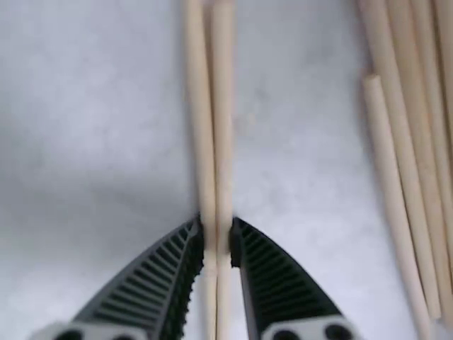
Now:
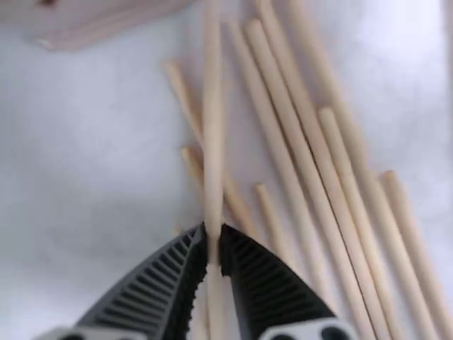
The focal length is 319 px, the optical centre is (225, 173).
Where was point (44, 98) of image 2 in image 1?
out of view
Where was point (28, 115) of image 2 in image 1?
out of view
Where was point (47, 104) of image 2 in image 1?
out of view
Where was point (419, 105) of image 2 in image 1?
out of view
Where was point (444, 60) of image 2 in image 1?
out of view
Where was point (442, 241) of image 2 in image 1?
out of view
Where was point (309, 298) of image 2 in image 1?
on the gripper
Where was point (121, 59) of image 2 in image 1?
out of view
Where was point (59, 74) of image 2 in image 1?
out of view
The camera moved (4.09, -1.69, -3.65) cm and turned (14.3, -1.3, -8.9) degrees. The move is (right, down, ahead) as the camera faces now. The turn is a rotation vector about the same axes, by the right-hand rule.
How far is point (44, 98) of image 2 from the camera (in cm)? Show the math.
Same point in image 1: out of view, so can't triangulate
Estimated depth ≈ 13.5 cm
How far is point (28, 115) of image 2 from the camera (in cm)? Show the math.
Same point in image 1: out of view, so can't triangulate
Estimated depth ≈ 13.7 cm
